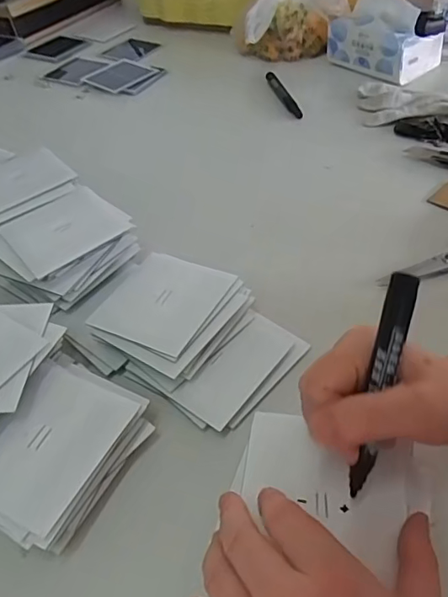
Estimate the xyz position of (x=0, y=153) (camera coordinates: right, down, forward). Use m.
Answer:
(-0.253, -0.166, 0.602)

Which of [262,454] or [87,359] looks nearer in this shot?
[262,454]

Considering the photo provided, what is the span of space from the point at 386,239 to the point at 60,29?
74.8 cm

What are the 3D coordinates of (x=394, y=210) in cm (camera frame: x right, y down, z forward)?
(17.5, -9.1, 51.5)

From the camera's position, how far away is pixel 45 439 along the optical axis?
344 mm

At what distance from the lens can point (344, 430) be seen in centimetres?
24.7

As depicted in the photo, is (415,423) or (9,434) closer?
(415,423)

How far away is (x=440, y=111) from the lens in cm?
60.0

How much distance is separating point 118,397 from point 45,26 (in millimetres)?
827

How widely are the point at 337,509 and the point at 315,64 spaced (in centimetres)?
66.5

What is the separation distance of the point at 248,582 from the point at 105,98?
2.274 ft

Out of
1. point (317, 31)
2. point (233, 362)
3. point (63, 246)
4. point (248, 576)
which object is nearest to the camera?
point (248, 576)

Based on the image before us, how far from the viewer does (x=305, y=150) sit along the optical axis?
23.45 inches

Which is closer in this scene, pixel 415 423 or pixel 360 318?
pixel 415 423

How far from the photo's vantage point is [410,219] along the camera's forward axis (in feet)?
1.65

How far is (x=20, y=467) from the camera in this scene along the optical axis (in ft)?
1.09

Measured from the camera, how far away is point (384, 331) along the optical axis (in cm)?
24.8

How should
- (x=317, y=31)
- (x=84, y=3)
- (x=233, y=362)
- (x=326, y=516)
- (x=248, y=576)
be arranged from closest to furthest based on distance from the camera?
1. (x=248, y=576)
2. (x=326, y=516)
3. (x=233, y=362)
4. (x=317, y=31)
5. (x=84, y=3)

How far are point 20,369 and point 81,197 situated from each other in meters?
0.20

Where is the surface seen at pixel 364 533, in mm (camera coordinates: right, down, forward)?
(74, 122, 278)

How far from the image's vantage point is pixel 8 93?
0.82 meters

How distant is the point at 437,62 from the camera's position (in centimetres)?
70.1

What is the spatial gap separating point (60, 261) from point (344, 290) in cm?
24.2
